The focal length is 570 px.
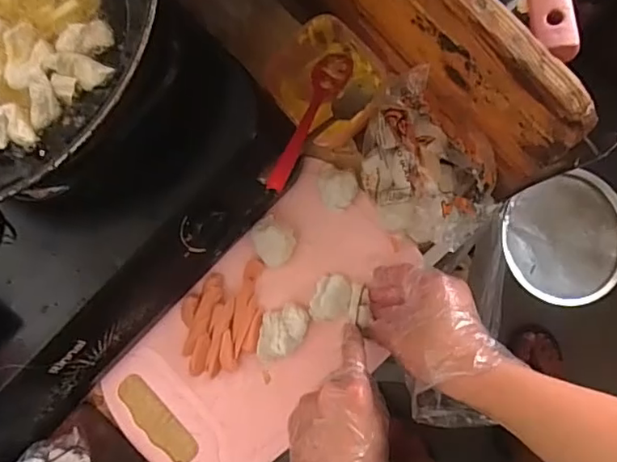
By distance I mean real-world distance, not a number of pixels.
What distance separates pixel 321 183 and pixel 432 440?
80.5cm

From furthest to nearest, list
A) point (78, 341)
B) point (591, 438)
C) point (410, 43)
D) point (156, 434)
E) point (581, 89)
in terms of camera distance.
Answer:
point (156, 434) > point (78, 341) > point (410, 43) > point (591, 438) > point (581, 89)

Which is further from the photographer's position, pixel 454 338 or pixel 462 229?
pixel 462 229

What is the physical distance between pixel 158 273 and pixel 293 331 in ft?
0.46

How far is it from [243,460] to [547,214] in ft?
1.22

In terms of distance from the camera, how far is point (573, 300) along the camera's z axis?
18.82 inches

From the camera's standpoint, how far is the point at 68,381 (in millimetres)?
538

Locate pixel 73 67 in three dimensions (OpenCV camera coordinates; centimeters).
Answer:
(-18.2, -12.7, 45.1)

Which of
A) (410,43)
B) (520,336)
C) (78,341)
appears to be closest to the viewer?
(410,43)

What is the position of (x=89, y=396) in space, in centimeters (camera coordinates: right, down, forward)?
(-22.1, 16.7, 57.7)

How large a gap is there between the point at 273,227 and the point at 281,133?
89 mm

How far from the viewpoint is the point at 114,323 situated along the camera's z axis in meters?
0.54

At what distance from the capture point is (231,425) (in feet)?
1.84

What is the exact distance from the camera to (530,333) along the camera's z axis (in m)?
1.24

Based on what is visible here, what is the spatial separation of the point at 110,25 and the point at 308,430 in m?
0.36

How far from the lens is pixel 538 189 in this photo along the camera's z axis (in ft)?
1.64

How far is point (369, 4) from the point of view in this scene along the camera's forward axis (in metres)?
0.44

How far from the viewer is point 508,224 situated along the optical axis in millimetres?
492

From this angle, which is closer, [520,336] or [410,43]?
[410,43]

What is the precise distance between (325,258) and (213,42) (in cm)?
23.0

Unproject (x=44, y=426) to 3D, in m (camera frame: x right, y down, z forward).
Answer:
(-0.258, 0.192, 0.560)

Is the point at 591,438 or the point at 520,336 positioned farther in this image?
the point at 520,336

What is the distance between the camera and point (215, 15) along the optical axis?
518 mm
